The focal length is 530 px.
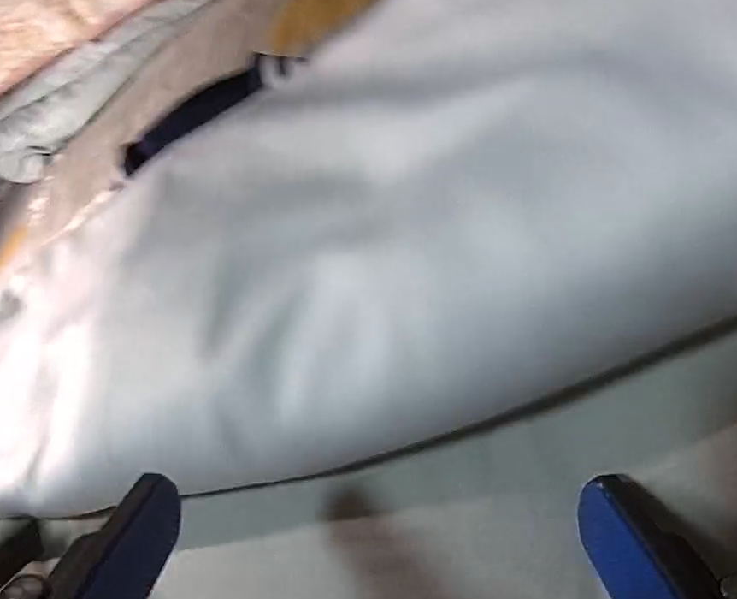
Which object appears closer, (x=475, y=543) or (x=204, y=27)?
(x=475, y=543)

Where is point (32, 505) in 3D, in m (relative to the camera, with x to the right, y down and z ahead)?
(-0.174, 0.102, 0.213)

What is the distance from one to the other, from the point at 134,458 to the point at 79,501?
2.24 inches

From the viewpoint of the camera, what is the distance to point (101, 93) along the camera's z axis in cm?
60.7

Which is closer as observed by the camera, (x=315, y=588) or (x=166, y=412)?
(x=315, y=588)

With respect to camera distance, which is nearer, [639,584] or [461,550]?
[639,584]

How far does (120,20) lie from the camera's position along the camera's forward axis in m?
0.55

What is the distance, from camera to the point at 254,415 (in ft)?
0.49

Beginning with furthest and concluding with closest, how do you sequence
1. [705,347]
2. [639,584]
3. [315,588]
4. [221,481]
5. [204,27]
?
1. [204,27]
2. [221,481]
3. [315,588]
4. [705,347]
5. [639,584]

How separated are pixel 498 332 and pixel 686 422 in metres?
0.05

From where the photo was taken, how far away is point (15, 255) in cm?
58.3

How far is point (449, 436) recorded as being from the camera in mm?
135

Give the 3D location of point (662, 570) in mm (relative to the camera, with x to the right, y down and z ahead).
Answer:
(50, 46, 71)

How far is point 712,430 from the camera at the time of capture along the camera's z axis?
9.7 cm

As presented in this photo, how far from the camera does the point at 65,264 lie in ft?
0.96

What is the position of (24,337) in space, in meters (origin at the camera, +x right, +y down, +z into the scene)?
(-0.228, 0.022, 0.292)

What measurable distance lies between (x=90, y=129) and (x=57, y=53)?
12.9 centimetres

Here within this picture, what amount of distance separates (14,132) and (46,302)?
560mm

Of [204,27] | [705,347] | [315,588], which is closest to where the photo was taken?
[705,347]

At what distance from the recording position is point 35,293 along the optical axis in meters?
0.31

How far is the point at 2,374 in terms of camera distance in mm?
292

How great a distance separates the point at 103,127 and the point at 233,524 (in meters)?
0.60

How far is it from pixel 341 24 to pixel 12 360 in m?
0.32
